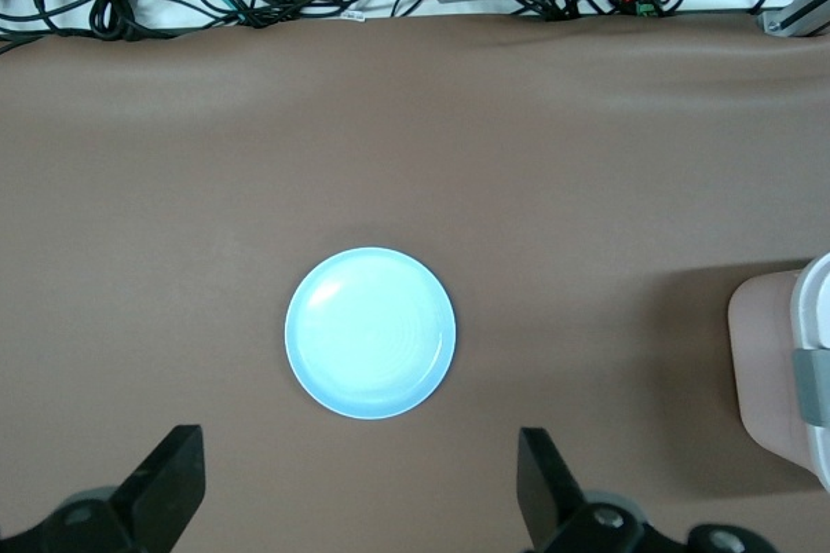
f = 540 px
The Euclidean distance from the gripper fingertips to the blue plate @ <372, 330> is 43.0 cm.
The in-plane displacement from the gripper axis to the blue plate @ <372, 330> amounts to 1.4 cm left and 5.8 cm down.
